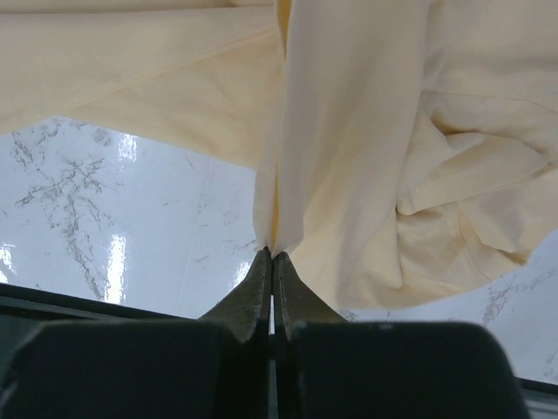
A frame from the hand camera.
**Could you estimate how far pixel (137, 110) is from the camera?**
23 centimeters

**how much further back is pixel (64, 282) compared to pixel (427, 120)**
9 centimeters

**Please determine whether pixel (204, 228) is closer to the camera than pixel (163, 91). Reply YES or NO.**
NO

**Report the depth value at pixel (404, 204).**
27 centimeters

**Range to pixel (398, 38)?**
20 centimeters

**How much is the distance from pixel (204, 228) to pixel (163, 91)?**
11 centimeters

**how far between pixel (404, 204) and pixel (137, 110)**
21 centimeters

